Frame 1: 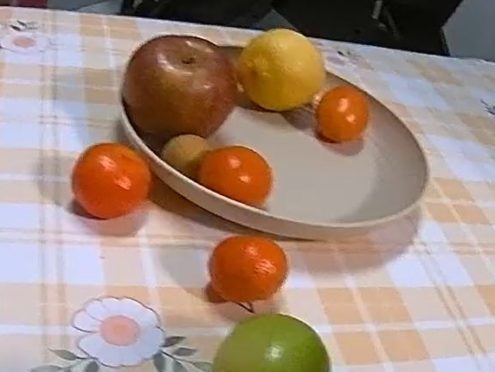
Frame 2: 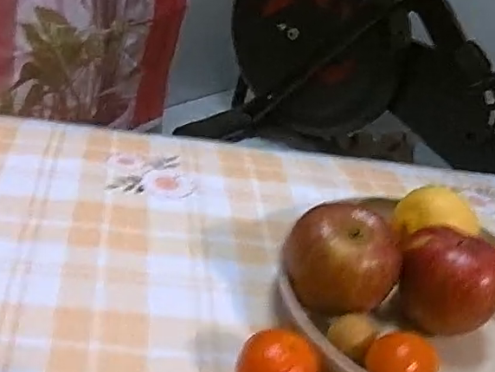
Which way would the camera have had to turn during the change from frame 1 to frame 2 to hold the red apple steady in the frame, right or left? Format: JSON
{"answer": "right"}
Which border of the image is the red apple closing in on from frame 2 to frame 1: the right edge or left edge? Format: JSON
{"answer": "left edge"}
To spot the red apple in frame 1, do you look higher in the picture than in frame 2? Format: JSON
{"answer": "yes"}
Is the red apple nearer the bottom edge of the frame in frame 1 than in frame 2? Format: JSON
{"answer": "no"}
